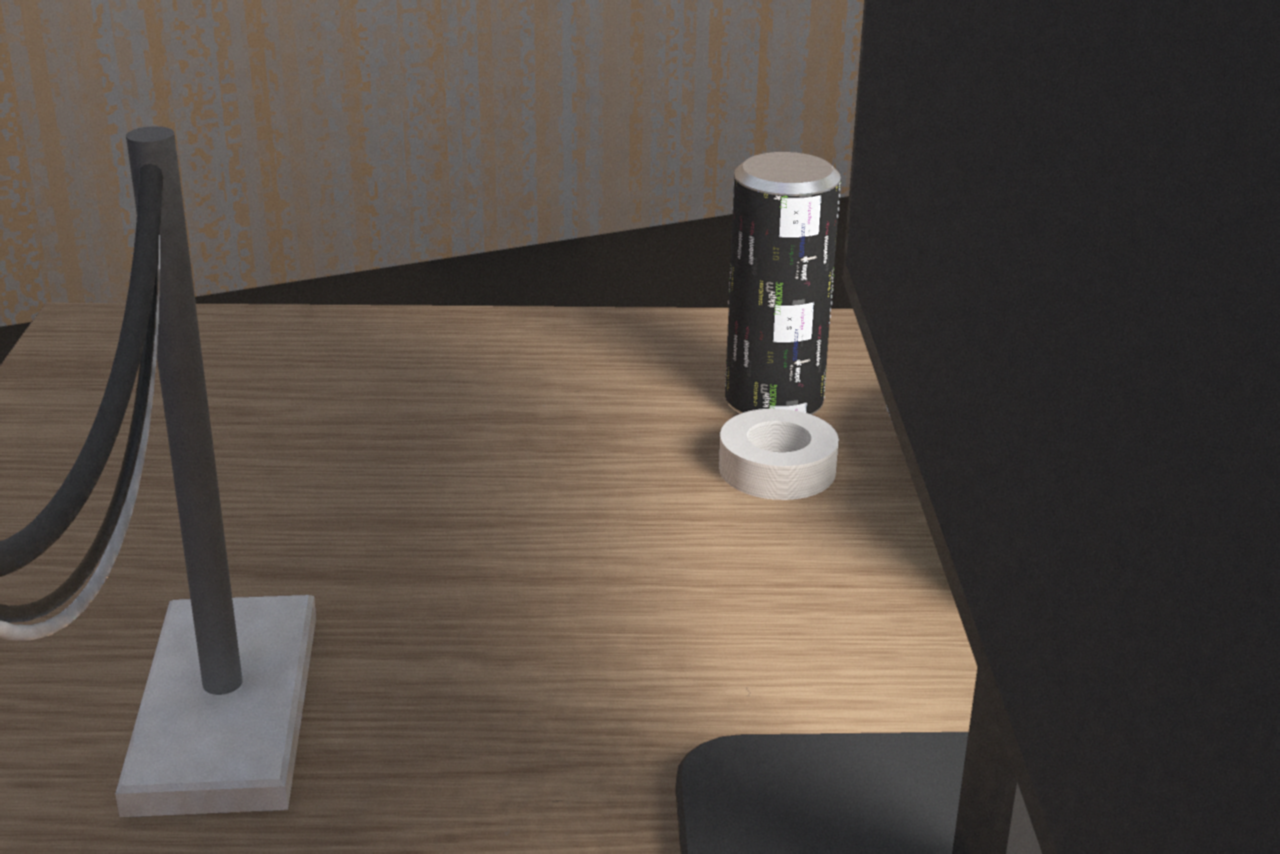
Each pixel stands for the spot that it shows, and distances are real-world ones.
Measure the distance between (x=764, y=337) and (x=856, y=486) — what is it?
0.298 feet

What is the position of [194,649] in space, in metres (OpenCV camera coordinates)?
(-0.180, 0.090, 0.682)

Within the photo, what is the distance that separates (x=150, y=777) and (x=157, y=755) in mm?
12

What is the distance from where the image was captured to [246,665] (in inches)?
26.49

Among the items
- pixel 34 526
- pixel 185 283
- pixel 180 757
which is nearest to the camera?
pixel 34 526

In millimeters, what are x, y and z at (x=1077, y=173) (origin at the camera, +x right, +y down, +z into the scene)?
(102, -59, 392)

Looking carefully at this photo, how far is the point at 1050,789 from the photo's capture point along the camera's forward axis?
1.368 ft

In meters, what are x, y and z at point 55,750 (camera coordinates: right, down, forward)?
(-0.225, 0.125, 0.649)

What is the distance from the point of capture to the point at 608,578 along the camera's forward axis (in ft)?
2.48

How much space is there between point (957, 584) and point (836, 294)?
2.62 meters

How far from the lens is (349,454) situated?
0.85 m

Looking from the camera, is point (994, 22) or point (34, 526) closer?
point (34, 526)

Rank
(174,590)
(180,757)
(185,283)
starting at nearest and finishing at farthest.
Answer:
(185,283), (180,757), (174,590)

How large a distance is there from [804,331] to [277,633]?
31.5cm

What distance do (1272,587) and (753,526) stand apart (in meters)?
0.52

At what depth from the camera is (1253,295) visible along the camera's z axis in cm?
29.0

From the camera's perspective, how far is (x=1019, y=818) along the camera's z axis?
494 millimetres

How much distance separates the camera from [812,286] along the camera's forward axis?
2.781 ft

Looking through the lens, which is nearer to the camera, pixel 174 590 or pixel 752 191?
pixel 174 590

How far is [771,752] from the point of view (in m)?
0.64

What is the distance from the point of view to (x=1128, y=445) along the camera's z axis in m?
0.36

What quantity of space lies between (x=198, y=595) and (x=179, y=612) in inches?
2.99
